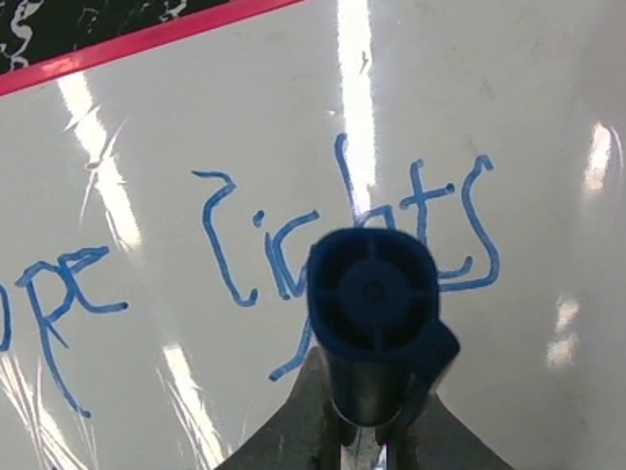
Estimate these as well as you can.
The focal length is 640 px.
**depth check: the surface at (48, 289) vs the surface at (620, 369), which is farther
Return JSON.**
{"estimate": "surface at (48, 289)"}

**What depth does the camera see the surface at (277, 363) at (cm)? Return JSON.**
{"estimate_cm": 20.8}

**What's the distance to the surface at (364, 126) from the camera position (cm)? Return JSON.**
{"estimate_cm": 20.1}

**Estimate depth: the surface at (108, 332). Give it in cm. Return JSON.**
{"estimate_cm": 21.7}

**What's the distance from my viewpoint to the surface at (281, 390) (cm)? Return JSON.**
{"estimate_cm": 20.8}

